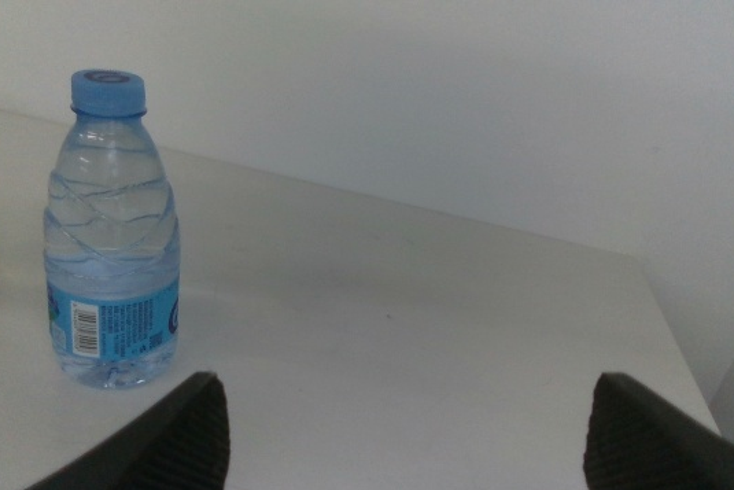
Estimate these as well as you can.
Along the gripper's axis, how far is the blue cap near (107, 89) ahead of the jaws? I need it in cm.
about 18.9 centimetres
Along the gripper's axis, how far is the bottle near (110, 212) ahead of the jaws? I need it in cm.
about 18.8 centimetres
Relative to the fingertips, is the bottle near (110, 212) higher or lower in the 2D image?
higher
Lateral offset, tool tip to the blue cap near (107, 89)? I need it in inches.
left by 5.2 inches
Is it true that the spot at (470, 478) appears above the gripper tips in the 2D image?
no
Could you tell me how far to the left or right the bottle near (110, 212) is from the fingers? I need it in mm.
left by 138 millimetres
